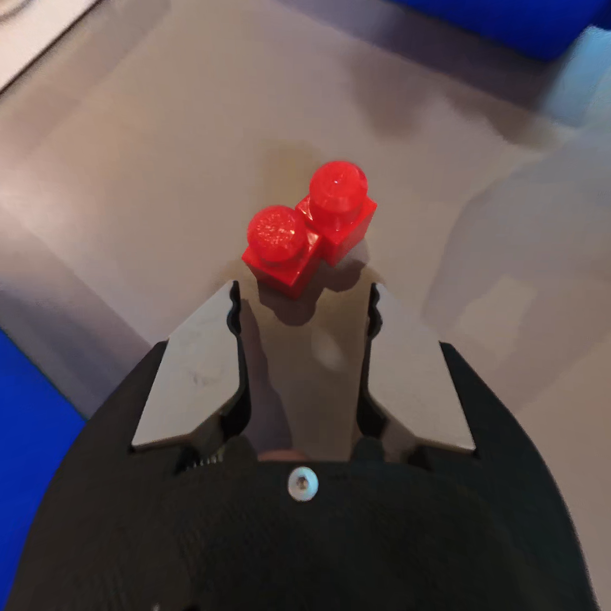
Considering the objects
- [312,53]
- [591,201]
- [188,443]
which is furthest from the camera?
[312,53]

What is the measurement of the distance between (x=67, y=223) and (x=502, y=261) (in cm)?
29.6

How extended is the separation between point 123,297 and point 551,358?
0.27 metres

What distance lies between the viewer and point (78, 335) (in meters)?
0.17

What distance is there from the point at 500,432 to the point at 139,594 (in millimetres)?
77

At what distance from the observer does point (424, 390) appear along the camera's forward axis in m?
0.07

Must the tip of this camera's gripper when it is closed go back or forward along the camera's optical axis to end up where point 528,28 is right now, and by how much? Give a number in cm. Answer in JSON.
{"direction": "forward", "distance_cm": 1.8}

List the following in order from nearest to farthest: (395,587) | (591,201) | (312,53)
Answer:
1. (395,587)
2. (591,201)
3. (312,53)

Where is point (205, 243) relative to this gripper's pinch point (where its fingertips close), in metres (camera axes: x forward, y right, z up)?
(0.022, -0.068, 0.028)

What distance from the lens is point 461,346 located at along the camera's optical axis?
0.15m

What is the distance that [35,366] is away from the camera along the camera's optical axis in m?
0.17

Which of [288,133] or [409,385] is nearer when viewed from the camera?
[409,385]

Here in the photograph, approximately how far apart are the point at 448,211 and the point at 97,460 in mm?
205

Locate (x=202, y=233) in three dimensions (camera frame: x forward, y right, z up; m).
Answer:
(0.176, -0.071, 0.049)

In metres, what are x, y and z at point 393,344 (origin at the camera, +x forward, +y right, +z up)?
(0.089, 0.031, -0.014)

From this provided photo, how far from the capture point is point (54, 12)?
0.693 ft

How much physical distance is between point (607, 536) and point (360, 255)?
20.0 centimetres

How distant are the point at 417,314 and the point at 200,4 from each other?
300 mm

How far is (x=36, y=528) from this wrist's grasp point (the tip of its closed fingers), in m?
0.13

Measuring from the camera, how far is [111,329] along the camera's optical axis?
0.548 feet

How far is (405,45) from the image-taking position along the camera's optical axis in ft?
0.64

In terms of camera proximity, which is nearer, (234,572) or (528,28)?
(234,572)

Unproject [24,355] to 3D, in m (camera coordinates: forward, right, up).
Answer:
(0.165, -0.180, -0.032)

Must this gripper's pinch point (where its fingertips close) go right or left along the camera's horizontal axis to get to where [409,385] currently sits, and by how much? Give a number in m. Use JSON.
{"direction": "right", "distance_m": 0.030}

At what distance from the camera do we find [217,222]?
0.18m

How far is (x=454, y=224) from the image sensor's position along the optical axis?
168 mm

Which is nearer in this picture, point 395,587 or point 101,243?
point 395,587
